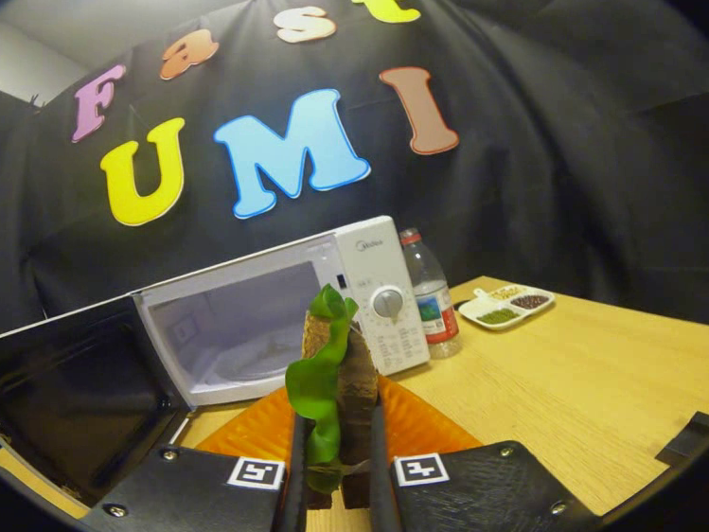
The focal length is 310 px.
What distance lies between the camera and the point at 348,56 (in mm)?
692

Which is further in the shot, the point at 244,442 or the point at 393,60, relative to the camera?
the point at 393,60

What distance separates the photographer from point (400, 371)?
42.5cm

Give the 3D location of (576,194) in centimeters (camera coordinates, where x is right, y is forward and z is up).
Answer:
(56.6, 62.3, 20.1)

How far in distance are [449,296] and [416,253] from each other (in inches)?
3.40

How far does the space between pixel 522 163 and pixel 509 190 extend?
98mm

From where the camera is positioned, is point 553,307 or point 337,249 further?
point 553,307

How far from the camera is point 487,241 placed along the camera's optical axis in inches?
30.20

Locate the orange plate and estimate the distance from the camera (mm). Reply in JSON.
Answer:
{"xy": [425, 429], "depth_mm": 89}

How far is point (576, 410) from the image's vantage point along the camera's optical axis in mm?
215

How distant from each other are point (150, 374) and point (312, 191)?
0.555m

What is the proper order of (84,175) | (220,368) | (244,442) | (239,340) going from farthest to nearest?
(84,175) → (239,340) → (220,368) → (244,442)

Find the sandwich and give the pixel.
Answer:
(345, 377)

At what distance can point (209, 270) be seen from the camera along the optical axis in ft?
1.246

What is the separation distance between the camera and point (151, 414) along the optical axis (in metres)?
0.306

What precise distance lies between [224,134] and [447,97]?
614mm

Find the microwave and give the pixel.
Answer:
[283, 310]

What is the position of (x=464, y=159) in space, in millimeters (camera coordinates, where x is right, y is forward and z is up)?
(291, 732, 316)

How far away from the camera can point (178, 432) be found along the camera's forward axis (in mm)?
321

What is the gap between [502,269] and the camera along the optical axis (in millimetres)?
780
